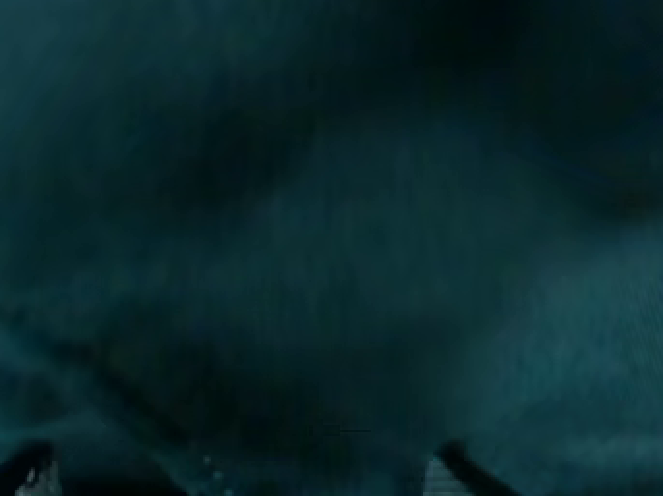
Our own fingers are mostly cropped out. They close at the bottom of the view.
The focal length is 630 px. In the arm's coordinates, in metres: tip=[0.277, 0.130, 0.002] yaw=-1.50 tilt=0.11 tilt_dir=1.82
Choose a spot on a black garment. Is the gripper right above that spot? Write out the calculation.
Black garment: at (364, 195)
Going straight down, the gripper lands at: (251, 411)
Offset right in the image: about 0.016 m
Offset up in the image: about 0.039 m
Image right, in the arm's axes = (cos(yaw), sin(yaw)) = (cos(-1.50), sin(-1.50)) = (0.071, -0.997)
Image up, in the arm's axes = (-sin(yaw), cos(yaw)) = (0.997, 0.071)
Move = offset right * image right + offset up * image up = 0.016 * (0.071, -0.997) + 0.039 * (0.997, 0.071) = (0.040, -0.013) m
New position = tip + move = (0.277, 0.130) + (0.040, -0.013) = (0.317, 0.117) m
Length of the move = sqrt(0.040^2 + (-0.013)^2) = 0.042 m
Lined up (within 0.02 m)? 0.042 >= 0.02, so no
